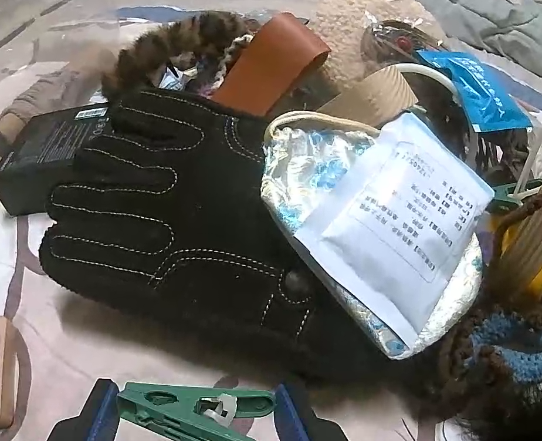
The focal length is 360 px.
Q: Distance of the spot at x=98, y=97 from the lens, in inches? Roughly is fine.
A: It's 14 inches away.
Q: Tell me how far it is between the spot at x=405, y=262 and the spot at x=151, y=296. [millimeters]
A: Just about 110 millimeters.
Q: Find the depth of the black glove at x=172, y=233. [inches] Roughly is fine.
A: That's 6 inches.
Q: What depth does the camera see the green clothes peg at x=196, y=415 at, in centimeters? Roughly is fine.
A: The depth is 10 centimeters.
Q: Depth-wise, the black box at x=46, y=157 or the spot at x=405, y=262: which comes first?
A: the spot at x=405, y=262
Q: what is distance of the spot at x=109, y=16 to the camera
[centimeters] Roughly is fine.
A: Maybe 49 centimeters.
